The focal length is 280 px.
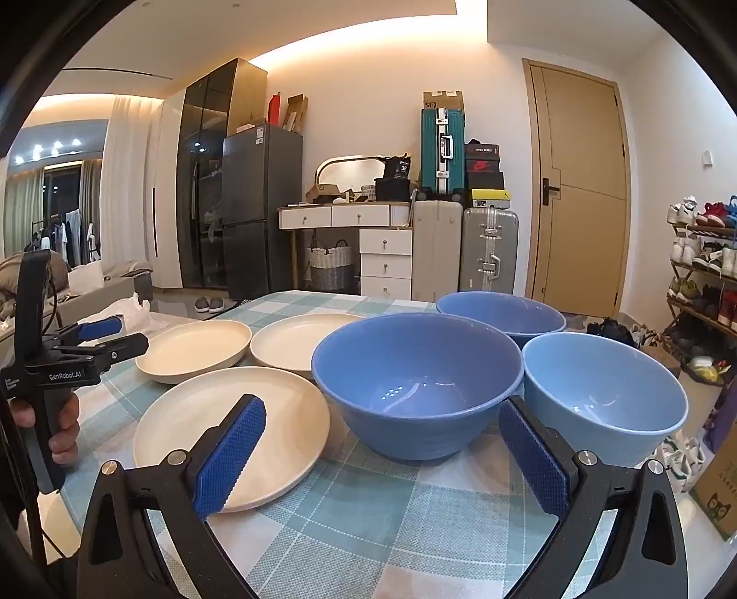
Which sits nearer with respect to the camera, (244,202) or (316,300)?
(316,300)

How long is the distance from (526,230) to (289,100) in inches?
101.12

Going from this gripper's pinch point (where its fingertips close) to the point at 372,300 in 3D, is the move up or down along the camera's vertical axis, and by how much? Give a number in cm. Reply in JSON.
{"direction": "up", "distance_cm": 8.7}

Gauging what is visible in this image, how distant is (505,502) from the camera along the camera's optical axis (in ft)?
0.590

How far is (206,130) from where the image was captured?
6.564ft

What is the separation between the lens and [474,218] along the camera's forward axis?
5.532 feet

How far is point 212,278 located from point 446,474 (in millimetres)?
3039

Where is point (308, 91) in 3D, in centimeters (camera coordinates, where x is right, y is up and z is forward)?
(-73.4, 226.4, 205.9)

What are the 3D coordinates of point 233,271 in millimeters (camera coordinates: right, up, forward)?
(-1364, 444, 2311)

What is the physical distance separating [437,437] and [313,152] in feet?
9.099

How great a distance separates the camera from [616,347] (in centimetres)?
24.5

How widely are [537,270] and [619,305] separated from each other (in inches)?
38.74

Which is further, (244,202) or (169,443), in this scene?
(244,202)

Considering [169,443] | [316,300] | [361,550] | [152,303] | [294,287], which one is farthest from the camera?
[294,287]

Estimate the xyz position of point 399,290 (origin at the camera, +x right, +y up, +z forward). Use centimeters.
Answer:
(12.4, 21.2, 202.4)

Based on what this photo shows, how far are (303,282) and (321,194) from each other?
823mm

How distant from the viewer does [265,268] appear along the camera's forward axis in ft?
7.232

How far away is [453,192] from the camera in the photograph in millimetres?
1736

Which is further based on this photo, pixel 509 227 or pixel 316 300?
pixel 509 227

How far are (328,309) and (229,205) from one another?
2.128 m

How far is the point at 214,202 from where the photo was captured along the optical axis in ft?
7.383

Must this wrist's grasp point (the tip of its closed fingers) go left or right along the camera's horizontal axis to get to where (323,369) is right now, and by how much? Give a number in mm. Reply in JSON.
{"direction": "left", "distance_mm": 50}

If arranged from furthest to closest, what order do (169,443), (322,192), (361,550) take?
(322,192) > (169,443) > (361,550)

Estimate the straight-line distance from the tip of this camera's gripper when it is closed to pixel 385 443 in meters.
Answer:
0.083

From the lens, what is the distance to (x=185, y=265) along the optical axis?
102.11 inches

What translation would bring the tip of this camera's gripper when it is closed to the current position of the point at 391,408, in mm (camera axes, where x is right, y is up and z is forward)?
(9, -55, 156)

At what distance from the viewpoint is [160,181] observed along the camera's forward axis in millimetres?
2271
